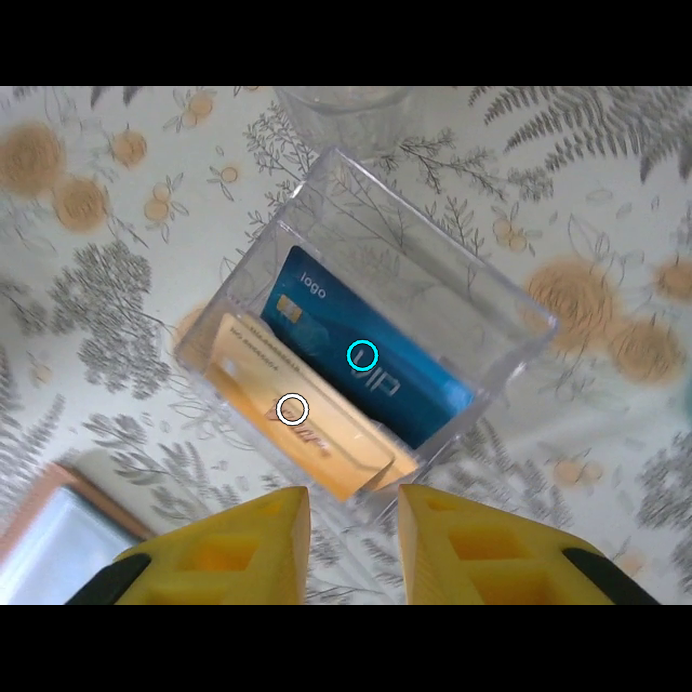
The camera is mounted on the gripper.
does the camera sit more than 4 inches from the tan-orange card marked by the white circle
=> Yes
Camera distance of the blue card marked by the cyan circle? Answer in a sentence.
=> The blue card marked by the cyan circle has a depth from the camera of 6.3 inches.
